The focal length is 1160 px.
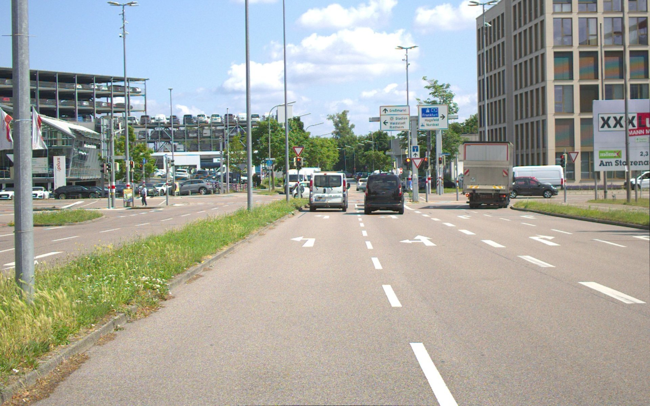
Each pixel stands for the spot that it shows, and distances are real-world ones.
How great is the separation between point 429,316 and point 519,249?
12.6m

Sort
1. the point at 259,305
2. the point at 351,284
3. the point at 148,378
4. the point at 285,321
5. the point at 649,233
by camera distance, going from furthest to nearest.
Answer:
the point at 649,233 → the point at 351,284 → the point at 259,305 → the point at 285,321 → the point at 148,378

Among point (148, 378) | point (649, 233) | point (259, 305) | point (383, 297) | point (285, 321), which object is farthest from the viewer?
point (649, 233)

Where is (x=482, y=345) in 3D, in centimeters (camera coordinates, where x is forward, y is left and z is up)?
(1085, -149, -136)

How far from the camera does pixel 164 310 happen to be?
13558 millimetres

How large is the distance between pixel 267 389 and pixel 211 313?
4792mm

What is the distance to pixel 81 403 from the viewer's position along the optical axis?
792 centimetres

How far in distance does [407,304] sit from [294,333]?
10.4ft

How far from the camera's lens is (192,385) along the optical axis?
8.73 m

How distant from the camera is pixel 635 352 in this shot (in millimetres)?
10295

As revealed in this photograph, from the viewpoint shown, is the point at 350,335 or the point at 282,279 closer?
the point at 350,335

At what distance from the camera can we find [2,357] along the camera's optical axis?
842cm

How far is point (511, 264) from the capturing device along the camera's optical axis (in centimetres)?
2101

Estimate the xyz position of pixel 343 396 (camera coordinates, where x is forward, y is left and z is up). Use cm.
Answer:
(825, -15, -140)

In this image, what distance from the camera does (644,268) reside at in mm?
19755

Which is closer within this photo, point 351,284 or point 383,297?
point 383,297

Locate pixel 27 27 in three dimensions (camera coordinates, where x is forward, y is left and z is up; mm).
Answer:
(11799, 2998, 1737)

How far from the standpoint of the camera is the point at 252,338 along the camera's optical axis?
36.8 feet

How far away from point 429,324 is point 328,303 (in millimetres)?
2527

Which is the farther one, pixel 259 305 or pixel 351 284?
pixel 351 284

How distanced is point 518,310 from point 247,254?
11.4 m

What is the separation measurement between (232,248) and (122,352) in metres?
13.3

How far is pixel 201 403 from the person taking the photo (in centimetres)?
792
